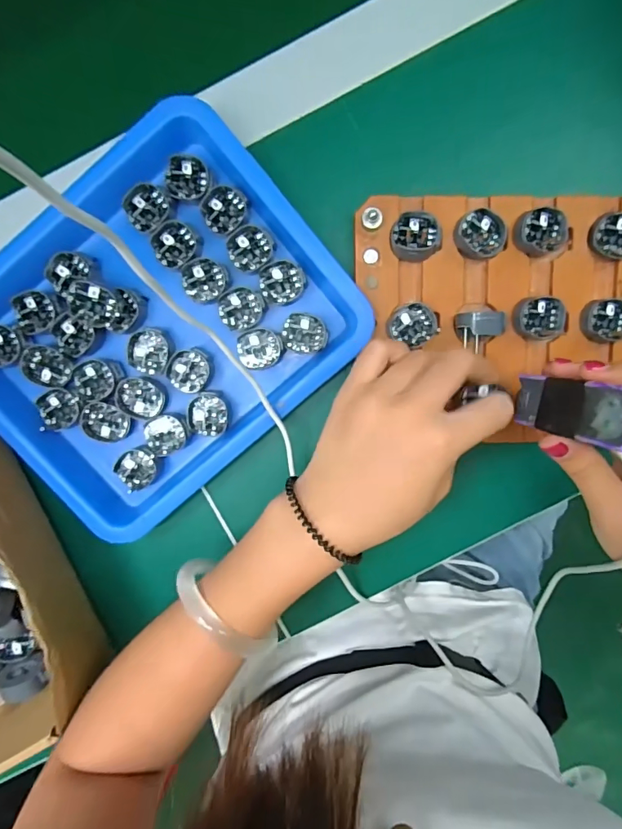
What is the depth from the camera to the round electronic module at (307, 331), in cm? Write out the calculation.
Edge pixels: (281, 333), (328, 333)
Physical size across the view ≈ 2.9 cm
Size in the image = 328 − 281 = 47 px
Focal length ≈ 470 px
Distance from the camera = focal length × physical size ÷ size in the image = 470 × 2.9 ÷ 47 = 29.0 cm
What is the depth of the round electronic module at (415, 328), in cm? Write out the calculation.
Edge pixels: (385, 325), (439, 325)
Physical size across the view ≈ 3.3 cm
Size in the image = 439 − 385 = 54 px
Distance from the camera = focal length × physical size ÷ size in the image = 470 × 3.3 ÷ 54 = 28.7 cm
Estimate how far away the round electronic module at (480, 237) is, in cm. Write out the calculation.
Edge pixels: (453, 234), (507, 234)
Physical size across the view ≈ 3.2 cm
Size in the image = 507 − 453 = 54 px
Distance from the camera = focal length × physical size ÷ size in the image = 470 × 3.2 ÷ 54 = 27.9 cm
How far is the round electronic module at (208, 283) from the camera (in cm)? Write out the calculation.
Edge pixels: (181, 281), (230, 281)
Physical size across the view ≈ 3.0 cm
Size in the image = 230 − 181 = 49 px
Distance from the camera = focal length × physical size ÷ size in the image = 470 × 3.0 ÷ 49 = 28.8 cm
